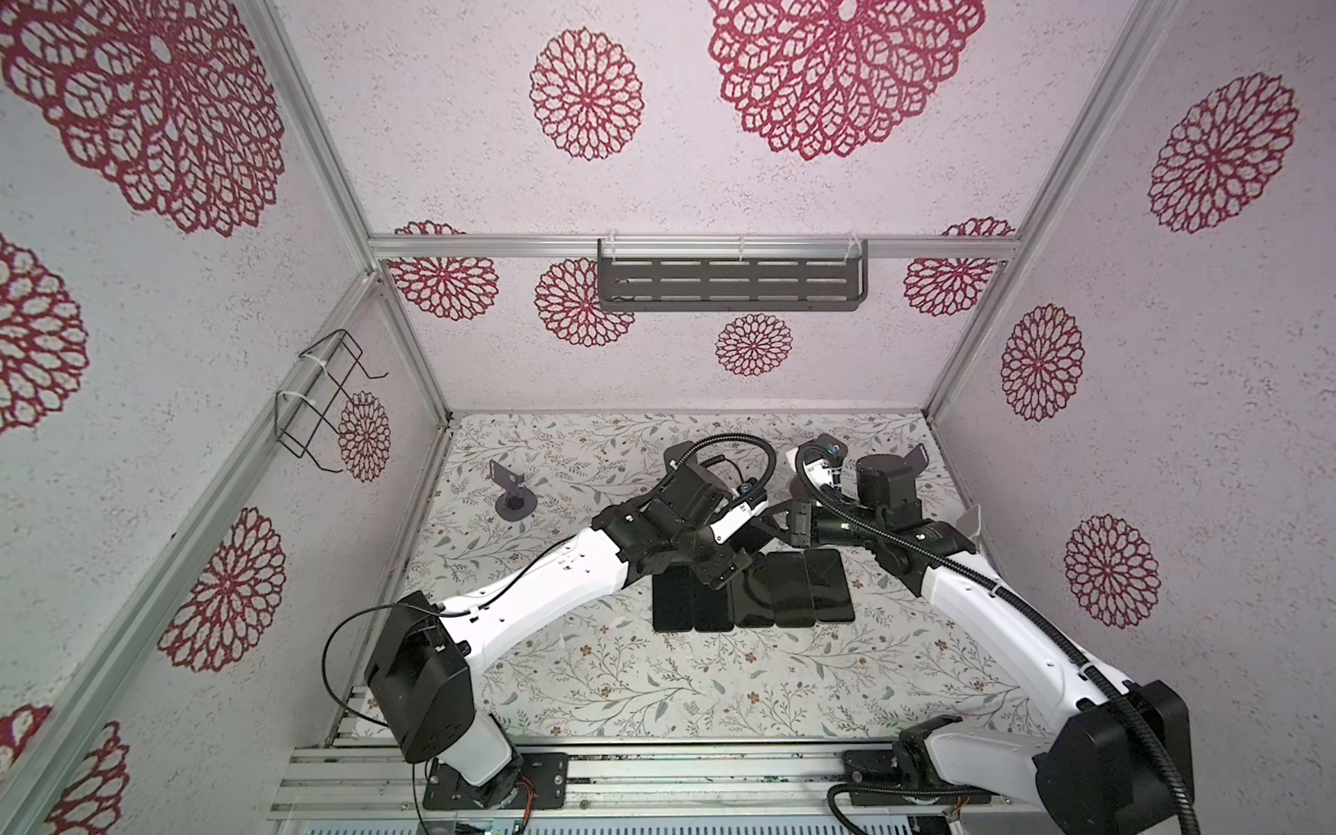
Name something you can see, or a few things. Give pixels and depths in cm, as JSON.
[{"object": "black phone on purple stand", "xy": [673, 602], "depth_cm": 92.5}, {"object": "far left grey stand", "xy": [518, 502], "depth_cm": 106.4}]
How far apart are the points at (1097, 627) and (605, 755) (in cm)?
79.3
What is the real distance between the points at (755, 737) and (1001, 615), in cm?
45.1
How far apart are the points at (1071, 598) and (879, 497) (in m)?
0.516
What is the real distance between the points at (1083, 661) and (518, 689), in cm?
74.5
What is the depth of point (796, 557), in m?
0.984
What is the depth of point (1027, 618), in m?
0.486
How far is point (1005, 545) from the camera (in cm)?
103.3
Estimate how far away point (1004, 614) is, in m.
0.495
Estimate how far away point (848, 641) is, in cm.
89.2
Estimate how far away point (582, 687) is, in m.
0.844
